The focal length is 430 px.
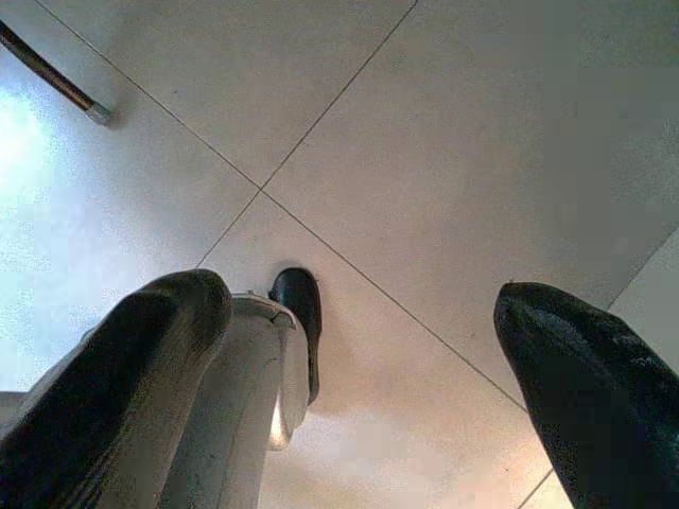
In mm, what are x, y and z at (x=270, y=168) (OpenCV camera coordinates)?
(-101, -118, 624)

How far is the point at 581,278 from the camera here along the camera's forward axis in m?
0.618

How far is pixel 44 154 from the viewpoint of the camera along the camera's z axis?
0.639 m

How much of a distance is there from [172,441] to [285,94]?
0.602 m

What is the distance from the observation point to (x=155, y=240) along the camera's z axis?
63.2 cm

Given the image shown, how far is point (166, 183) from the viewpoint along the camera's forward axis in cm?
63.0

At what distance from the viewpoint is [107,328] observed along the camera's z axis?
70mm

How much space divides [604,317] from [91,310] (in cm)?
70.8

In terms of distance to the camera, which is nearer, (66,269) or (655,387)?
(655,387)

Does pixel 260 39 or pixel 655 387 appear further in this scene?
pixel 260 39

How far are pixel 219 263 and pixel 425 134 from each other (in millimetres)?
353

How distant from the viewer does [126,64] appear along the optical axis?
626 mm

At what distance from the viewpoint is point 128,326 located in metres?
0.070

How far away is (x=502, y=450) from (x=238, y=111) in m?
0.626

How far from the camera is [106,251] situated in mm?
638

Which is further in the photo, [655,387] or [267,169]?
[267,169]

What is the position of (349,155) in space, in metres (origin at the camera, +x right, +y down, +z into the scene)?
(0.014, -0.136, 0.620)

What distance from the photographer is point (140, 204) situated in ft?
2.074

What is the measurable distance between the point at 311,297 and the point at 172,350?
20.79 inches

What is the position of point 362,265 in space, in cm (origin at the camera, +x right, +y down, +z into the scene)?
(3.3, 2.3, 62.5)

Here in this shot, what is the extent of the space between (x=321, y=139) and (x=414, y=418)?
42.8cm
